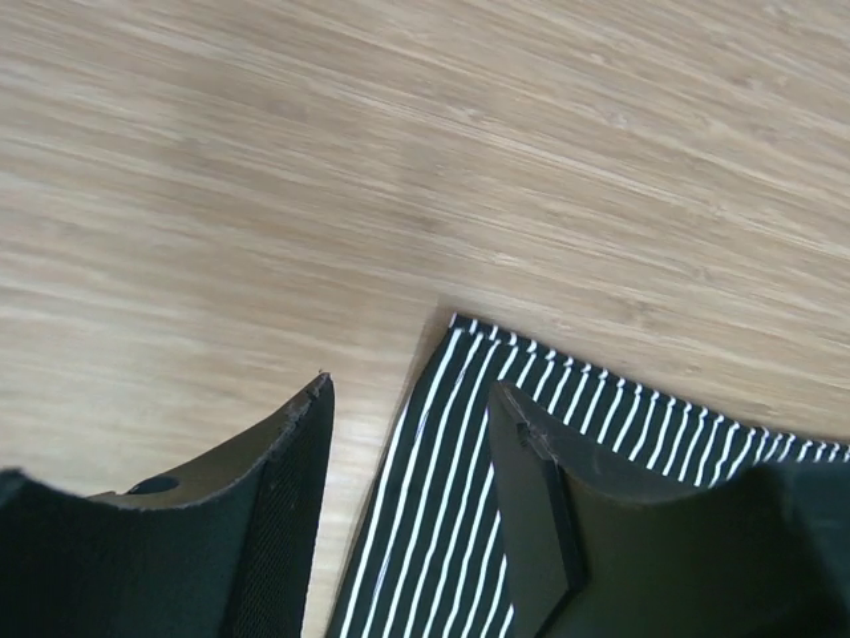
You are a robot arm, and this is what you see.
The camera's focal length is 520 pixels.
Q1. sideways offset the striped cloth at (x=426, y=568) vs gripper
Measure in mm. No need to be exact.
A1. right: 4

